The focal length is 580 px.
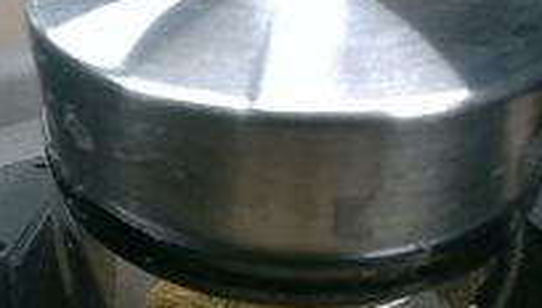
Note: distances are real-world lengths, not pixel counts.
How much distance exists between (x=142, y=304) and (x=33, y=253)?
0.061ft

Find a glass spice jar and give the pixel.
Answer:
(296, 221)

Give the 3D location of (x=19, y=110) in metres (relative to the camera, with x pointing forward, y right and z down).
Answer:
(1.783, -0.805, -0.140)

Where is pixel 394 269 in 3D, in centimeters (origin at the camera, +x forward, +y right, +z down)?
(5.7, 1.2, 1.1)

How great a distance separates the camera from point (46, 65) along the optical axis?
0.179 ft

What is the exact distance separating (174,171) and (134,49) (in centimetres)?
1.2

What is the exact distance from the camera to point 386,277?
5.7 cm

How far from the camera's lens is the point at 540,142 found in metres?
0.06

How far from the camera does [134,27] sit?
5.5cm

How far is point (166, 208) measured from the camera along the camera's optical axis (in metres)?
0.05

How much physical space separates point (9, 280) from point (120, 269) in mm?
17

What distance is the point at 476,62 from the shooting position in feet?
0.17

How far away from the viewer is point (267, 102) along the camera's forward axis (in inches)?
1.85

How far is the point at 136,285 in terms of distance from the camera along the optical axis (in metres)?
0.06
